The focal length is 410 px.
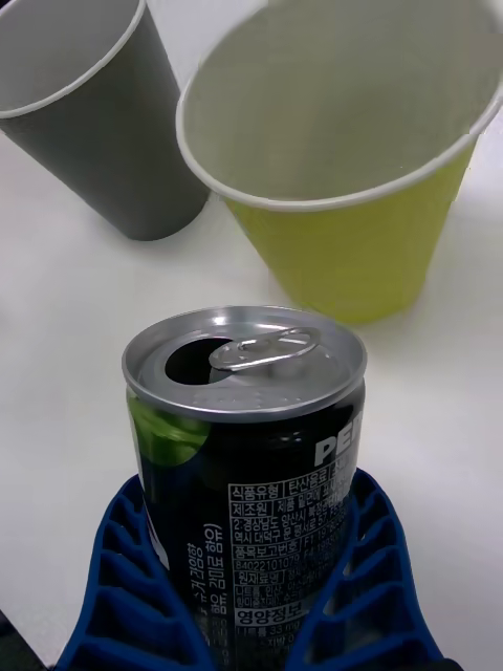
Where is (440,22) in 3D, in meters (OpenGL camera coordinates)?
(0.128, 0.209, -0.269)

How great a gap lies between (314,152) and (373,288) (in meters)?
0.16

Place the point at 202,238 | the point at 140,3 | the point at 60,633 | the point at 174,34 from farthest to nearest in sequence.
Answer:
1. the point at 174,34
2. the point at 202,238
3. the point at 60,633
4. the point at 140,3

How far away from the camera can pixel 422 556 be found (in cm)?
33.9

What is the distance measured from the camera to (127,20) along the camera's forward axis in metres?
0.42

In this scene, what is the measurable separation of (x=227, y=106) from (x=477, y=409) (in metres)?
0.34

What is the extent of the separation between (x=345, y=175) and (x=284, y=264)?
173mm

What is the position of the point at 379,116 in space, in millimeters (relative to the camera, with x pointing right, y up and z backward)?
(118, 197, -363)

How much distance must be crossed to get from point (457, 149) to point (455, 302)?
231mm

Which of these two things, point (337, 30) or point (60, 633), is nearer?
point (337, 30)

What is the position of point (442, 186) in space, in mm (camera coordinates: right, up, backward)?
(115, 89, -239)

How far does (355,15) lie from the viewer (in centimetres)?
30.0

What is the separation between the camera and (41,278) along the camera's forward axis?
1.924 ft

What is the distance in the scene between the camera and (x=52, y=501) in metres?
0.45

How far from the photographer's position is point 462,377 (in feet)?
1.25

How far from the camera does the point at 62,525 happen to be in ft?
1.41

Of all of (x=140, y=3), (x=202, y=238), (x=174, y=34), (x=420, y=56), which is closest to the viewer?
(x=420, y=56)

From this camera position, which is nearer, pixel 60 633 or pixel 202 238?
pixel 60 633

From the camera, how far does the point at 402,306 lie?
414mm

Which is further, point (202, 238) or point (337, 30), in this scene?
point (202, 238)

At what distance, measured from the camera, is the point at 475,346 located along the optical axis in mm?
387

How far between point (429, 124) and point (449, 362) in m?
0.21

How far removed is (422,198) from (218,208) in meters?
0.35
